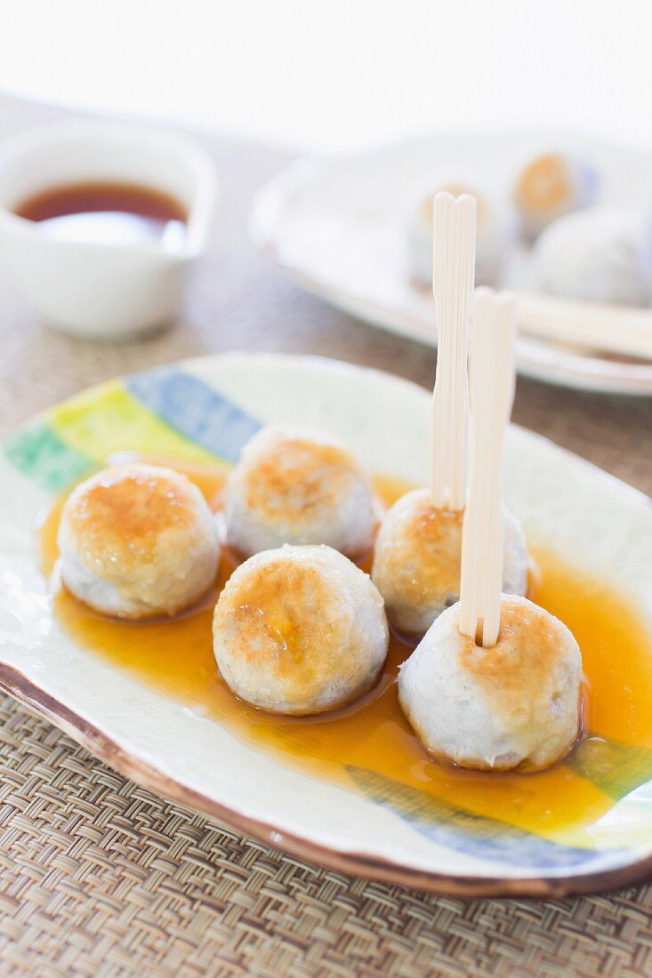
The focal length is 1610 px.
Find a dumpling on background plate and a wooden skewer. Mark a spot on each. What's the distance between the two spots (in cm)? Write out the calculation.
Dumpling on background plate: pixel (486, 238), depth ≈ 46.4 cm
Wooden skewer: pixel (486, 465), depth ≈ 29.6 cm
Offset in the image plane ≈ 6.9 cm
Depth offset = 46.4 - 29.6 = 16.8 cm
Distance = sqrt(offset in the image plane^2 + depth offset^2) = sqrt(6.9^2 + 16.8^2) = 18.2 cm
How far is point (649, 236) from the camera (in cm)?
46.2
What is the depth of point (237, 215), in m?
0.546
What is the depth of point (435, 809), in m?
0.310
